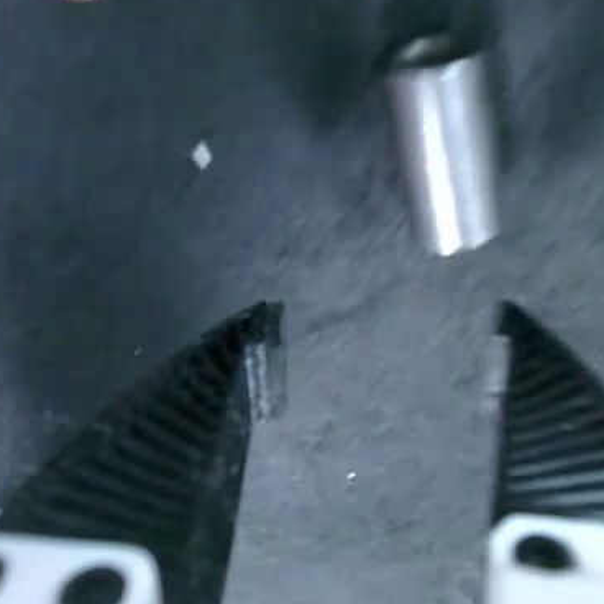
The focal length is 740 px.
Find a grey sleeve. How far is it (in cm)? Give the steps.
Location: (442, 148)
Edges: (429, 36), (467, 249)
Size in pixels = sqrt((467 - 429)**2 + (249 - 36)**2) = 216 px
Physical size ~ 3.8 cm
Distance = focal length * physical size / size in pixels = 740 * 3.8 / 216 = 13.0 cm
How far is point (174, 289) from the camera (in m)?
0.165
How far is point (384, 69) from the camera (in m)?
0.128
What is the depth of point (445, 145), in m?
0.124
